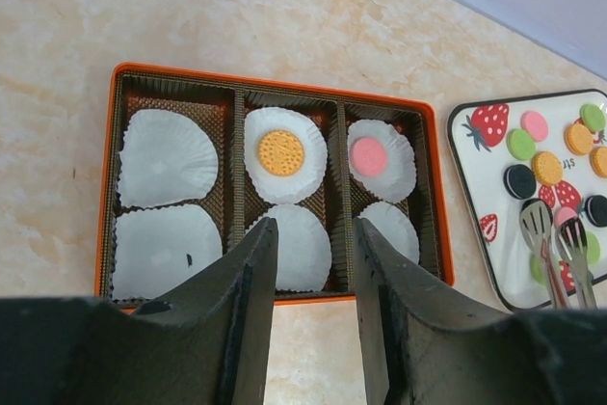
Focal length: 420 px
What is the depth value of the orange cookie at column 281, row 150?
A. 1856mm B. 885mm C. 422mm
C
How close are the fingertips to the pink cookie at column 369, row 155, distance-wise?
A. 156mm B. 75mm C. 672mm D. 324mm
D
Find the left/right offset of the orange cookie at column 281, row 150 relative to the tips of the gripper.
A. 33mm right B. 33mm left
B
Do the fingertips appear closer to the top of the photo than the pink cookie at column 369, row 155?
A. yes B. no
B
